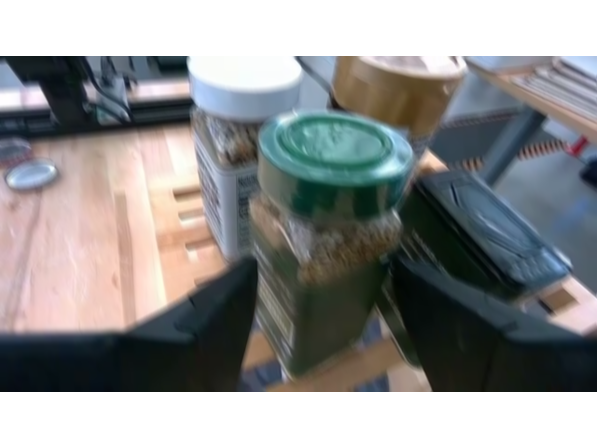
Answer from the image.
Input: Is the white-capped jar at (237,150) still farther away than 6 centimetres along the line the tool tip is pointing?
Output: No.
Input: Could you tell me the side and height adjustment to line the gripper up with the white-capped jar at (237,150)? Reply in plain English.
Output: 3.4 centimetres left and 4.0 centimetres up, roughly.
